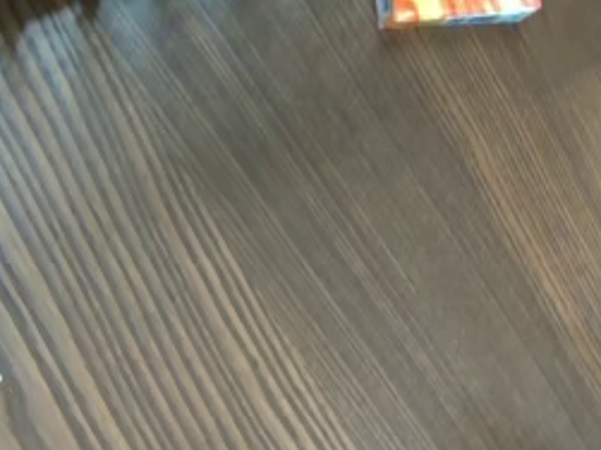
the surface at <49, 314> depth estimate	337 millimeters.
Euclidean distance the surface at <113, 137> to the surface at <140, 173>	19 millimeters.
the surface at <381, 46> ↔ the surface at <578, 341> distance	177 millimeters.
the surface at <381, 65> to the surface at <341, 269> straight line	98 millimeters.
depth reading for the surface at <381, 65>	369 millimeters.
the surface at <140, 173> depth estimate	345 millimeters.
